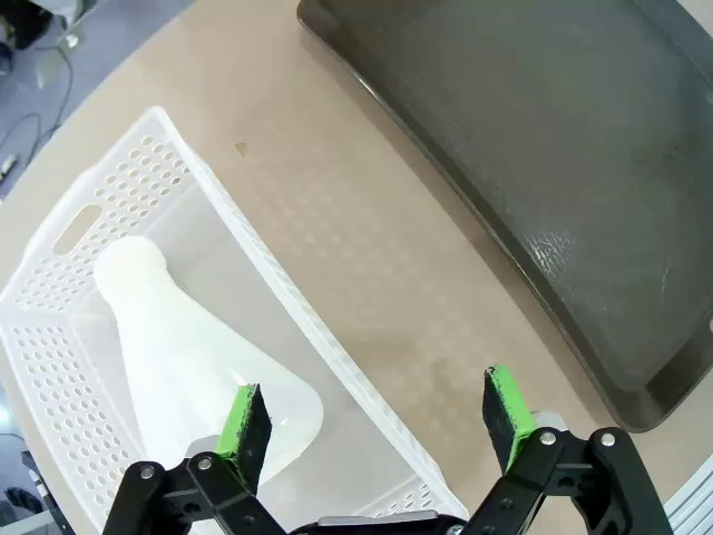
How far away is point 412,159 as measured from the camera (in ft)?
0.822

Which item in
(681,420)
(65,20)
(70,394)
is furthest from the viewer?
(65,20)

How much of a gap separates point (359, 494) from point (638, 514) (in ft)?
0.673

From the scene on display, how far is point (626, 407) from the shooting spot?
0.655 feet

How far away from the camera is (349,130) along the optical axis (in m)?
0.260

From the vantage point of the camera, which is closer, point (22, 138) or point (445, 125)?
point (445, 125)

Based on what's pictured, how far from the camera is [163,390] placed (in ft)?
0.607

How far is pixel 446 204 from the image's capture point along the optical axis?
9.63 inches

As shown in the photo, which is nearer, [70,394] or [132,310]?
[132,310]

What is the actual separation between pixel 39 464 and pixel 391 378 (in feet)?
1.163

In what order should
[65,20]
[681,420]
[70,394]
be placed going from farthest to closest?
[65,20], [70,394], [681,420]

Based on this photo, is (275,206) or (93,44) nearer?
(275,206)

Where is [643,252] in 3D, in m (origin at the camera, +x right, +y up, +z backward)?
(0.191, 0.014, -0.222)

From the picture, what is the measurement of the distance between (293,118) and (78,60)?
6.140ft

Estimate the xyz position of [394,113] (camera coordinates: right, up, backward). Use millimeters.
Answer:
(25, 102, -244)

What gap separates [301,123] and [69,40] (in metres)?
2.069

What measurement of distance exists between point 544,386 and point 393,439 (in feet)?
0.378

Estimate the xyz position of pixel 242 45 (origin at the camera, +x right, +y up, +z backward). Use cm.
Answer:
(-9.3, 18.7, -28.6)

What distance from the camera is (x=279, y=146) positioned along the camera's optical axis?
26.8cm

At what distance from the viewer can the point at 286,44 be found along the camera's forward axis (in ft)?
0.910

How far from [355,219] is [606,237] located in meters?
0.165

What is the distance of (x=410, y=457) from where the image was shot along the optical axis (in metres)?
0.165

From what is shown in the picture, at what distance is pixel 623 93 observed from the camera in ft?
0.766
